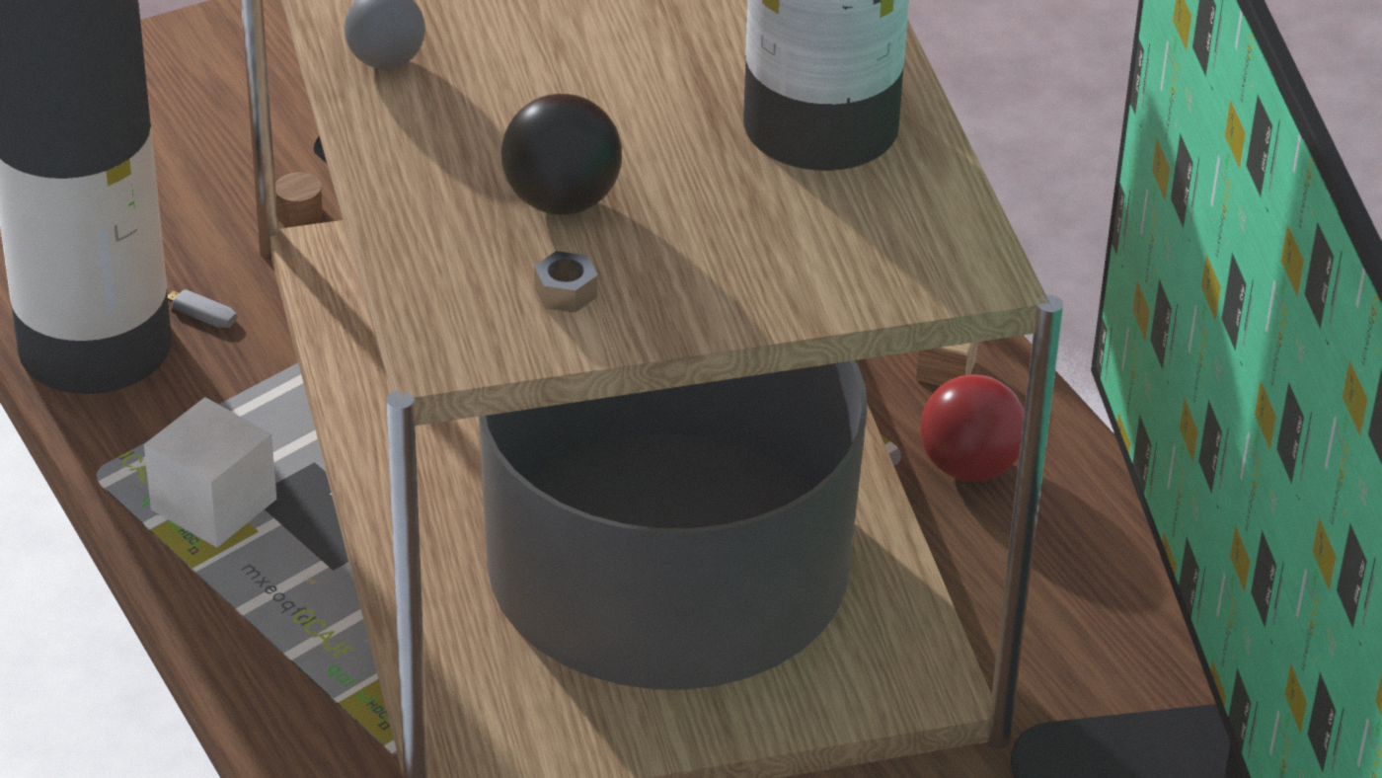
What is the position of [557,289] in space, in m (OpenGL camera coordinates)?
(-0.061, 0.045, -1.611)

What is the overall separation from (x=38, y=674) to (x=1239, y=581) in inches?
52.03

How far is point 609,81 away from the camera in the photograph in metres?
1.750

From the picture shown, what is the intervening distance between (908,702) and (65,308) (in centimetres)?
52.3

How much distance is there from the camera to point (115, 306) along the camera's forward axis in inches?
77.72

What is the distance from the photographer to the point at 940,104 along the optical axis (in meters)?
1.743

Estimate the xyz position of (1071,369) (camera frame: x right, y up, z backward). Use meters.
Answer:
(0.325, 0.016, -3.026)

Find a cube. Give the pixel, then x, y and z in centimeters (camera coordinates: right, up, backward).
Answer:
[210, 472], at (-25.6, -4.4, -189.1)

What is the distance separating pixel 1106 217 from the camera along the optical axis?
3.182 meters

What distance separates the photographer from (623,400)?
6.377 feet

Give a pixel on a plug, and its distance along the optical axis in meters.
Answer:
(202, 308), 2.054 meters

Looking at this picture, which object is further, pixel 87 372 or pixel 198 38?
pixel 198 38

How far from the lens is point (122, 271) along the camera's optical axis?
1.962 m

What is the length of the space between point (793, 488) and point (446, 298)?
365 millimetres

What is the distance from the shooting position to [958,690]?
5.999 feet

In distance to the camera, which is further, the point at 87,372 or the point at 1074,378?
the point at 1074,378

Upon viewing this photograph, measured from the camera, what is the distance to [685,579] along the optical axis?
176.8 centimetres

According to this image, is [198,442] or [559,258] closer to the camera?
[559,258]

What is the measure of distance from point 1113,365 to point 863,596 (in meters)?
0.180
